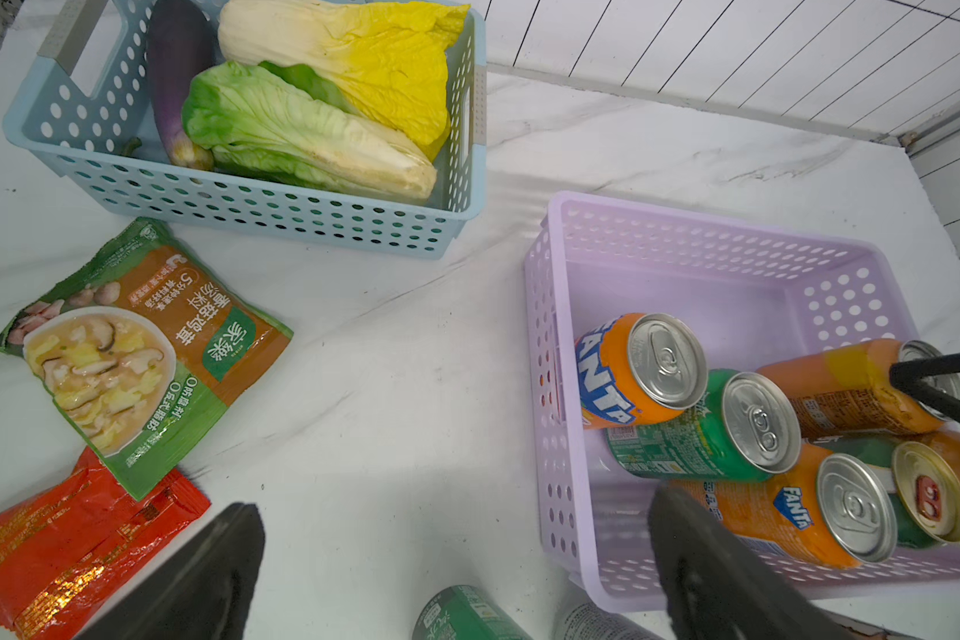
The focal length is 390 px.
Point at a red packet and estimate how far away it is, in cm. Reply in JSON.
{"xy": [51, 557], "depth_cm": 21.1}
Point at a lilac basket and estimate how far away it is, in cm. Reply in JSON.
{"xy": [777, 295], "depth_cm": 41.5}
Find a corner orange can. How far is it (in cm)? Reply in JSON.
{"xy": [639, 357], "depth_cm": 22.8}
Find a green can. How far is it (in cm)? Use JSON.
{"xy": [735, 439], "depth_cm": 22.2}
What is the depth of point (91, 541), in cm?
21.9
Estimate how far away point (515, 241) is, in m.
0.37
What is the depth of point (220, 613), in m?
0.08
